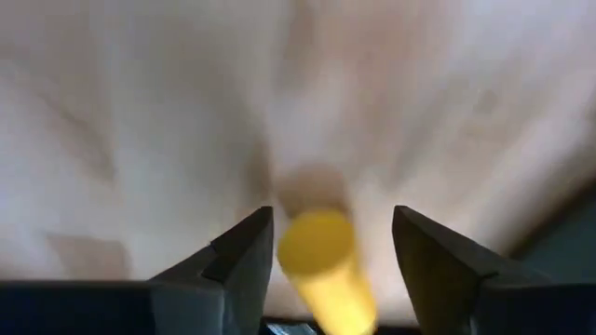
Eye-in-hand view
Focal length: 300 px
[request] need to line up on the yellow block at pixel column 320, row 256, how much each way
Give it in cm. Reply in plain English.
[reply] About 0.4 cm to the left and 0.9 cm down.
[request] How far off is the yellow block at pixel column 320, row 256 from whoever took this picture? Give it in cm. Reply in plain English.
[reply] About 10.4 cm from the camera.
